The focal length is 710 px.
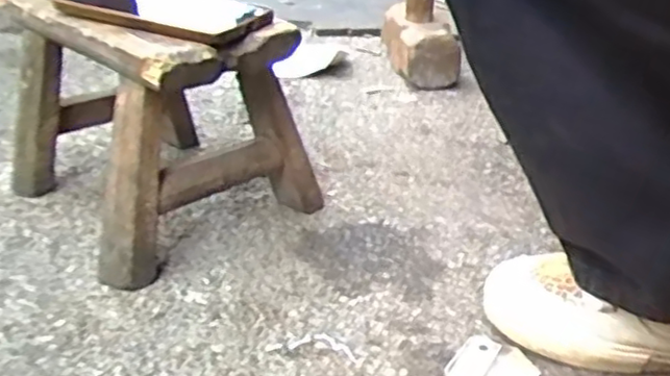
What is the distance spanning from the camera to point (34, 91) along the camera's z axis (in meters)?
0.629

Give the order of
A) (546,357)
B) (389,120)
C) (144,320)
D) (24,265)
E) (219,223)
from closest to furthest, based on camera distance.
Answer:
(546,357) → (144,320) → (24,265) → (219,223) → (389,120)

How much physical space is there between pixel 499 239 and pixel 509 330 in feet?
0.539

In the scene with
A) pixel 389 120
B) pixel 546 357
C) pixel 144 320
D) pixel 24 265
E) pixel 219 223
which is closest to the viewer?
pixel 546 357

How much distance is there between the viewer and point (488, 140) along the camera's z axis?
0.863 metres

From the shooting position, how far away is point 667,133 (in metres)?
0.376

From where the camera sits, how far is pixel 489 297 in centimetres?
52.7

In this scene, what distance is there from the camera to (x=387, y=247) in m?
0.650

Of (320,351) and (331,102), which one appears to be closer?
(320,351)

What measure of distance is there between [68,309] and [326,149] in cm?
36.3

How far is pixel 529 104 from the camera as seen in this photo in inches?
16.38

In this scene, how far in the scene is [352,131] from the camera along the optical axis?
888 millimetres

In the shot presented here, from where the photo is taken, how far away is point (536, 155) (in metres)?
0.435

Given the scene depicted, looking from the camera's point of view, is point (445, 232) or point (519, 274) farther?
point (445, 232)

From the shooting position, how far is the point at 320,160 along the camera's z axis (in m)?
0.813

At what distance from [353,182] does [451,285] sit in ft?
0.678

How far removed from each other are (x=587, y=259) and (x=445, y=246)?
0.191m

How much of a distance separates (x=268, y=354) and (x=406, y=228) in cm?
21.7

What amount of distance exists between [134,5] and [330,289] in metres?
1.040

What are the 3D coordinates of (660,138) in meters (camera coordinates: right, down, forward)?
(0.177, -0.027, 0.378)

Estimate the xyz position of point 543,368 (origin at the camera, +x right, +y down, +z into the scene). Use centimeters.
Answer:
(14.9, 12.9, 50.2)

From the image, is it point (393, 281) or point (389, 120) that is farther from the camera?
point (389, 120)

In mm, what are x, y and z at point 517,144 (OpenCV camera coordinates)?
(116, -28, 449)
